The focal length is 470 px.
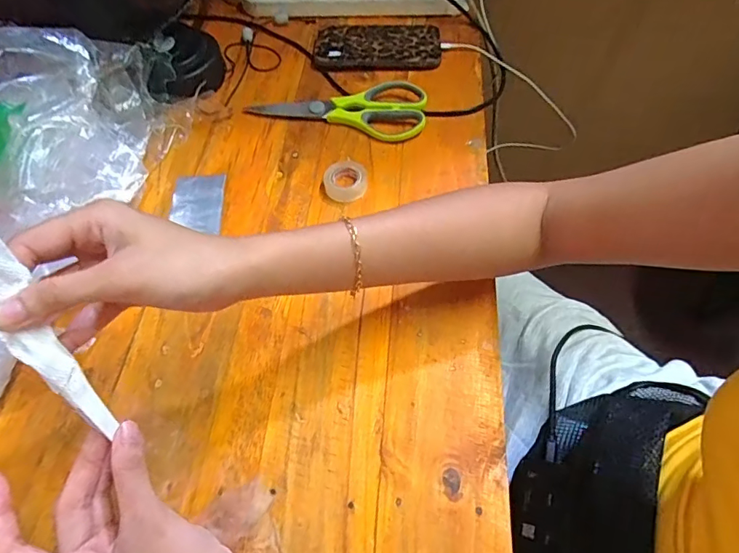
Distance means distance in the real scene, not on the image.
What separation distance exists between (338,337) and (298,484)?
0.114m

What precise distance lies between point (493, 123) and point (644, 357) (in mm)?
421

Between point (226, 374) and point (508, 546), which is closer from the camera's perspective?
point (508, 546)

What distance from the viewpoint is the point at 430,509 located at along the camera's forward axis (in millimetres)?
317

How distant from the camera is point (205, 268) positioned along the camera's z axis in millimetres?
257

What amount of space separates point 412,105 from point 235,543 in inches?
17.11

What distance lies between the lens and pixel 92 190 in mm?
414

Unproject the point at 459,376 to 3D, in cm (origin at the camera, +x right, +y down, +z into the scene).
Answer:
(6.9, 7.7, 36.4)

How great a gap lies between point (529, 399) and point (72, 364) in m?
0.470

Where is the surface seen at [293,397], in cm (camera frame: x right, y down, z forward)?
(-5.8, 9.3, 36.4)

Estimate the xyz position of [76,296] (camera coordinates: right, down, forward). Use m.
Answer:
(-0.142, 0.010, 0.229)

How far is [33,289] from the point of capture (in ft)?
0.736

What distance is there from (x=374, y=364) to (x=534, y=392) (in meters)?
0.267

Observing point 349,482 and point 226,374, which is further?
point 226,374

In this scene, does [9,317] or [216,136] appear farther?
[216,136]

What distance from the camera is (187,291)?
254 mm

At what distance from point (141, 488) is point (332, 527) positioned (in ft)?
0.414

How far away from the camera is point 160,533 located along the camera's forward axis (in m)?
0.250

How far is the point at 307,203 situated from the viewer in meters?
0.464

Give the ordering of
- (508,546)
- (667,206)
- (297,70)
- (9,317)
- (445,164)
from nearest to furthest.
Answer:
(9,317)
(667,206)
(508,546)
(445,164)
(297,70)

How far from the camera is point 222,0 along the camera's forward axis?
0.655 meters

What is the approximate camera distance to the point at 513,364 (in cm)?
58.3

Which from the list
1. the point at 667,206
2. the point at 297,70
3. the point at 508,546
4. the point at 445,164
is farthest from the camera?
the point at 297,70
